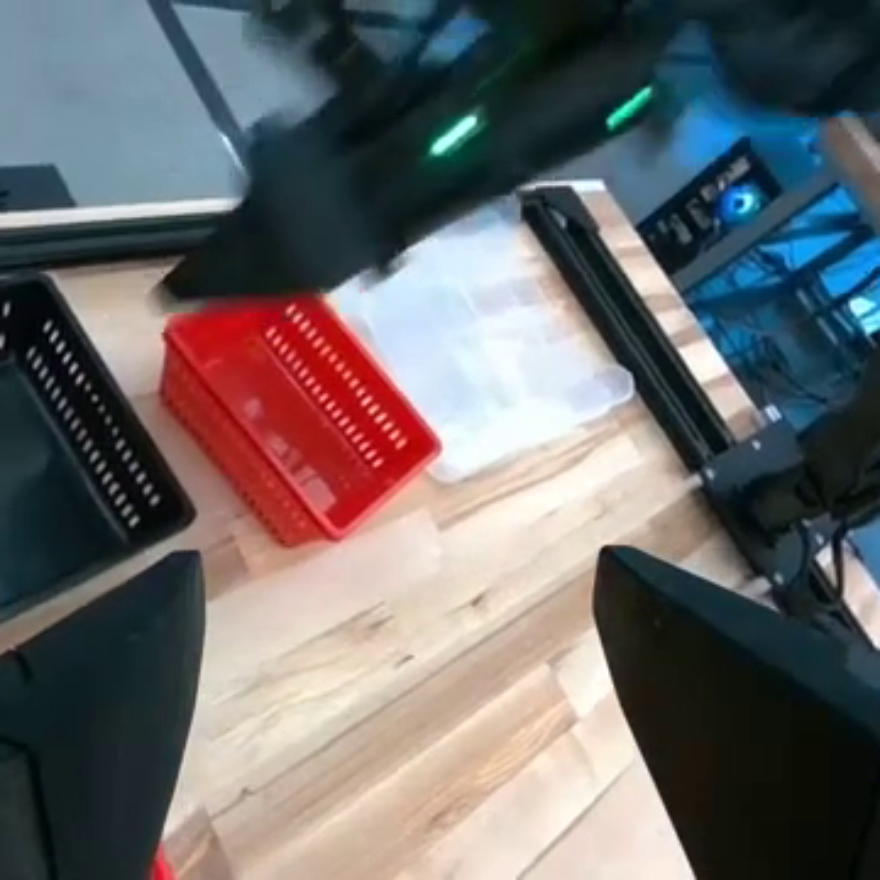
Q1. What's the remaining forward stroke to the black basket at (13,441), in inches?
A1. ~12.0 inches

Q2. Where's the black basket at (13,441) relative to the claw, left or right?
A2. Left

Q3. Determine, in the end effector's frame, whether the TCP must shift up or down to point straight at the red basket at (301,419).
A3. Down

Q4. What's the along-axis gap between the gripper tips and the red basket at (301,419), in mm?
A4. ~407 millimetres

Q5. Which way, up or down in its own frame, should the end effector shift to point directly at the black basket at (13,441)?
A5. Down

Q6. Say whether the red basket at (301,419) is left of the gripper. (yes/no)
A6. Yes

